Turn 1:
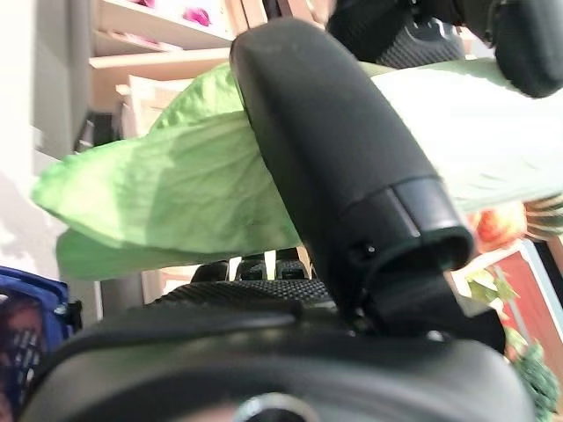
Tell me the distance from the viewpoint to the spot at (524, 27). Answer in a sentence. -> The camera is 10.9 cm from the spot at (524, 27).
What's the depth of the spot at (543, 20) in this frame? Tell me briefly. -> Depth: 10.7 cm.
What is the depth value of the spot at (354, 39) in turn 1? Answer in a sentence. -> It's roughly 19.6 cm from the lens.
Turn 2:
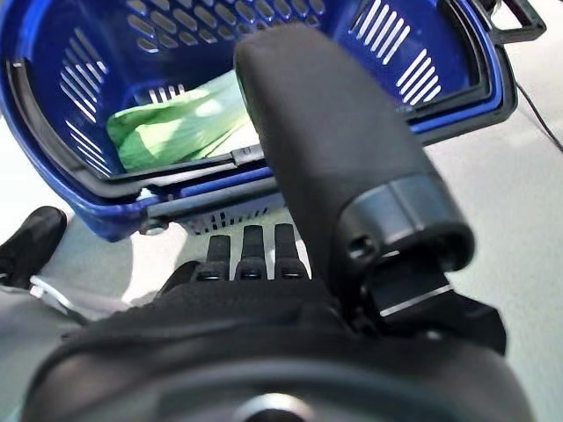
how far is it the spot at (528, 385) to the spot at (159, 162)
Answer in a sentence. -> They're about 74.3 cm apart.
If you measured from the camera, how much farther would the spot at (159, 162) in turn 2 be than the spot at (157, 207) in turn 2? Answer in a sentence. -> My estimate is 16.9 cm.
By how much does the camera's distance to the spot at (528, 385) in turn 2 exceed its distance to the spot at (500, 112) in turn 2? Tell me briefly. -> Approximately 22.5 cm.
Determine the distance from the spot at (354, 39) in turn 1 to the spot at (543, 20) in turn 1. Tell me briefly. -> ~11.4 cm
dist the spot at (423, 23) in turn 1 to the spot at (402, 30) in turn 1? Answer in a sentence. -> That's roughly 1.5 cm.
